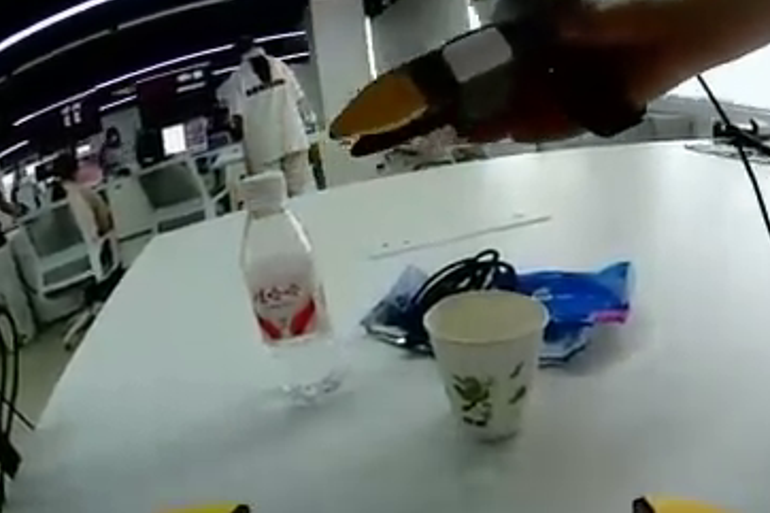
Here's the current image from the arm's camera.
(1) Which side of the frame, left or right, would you cut away to lose the paper cup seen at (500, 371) while keeping the bottle seen at (288, 301)?
Solution: right
(2) Suppose each object is pasted where the other one was. Is the paper cup now to the left or right of the bottle seen at (288, 301)?
Solution: left
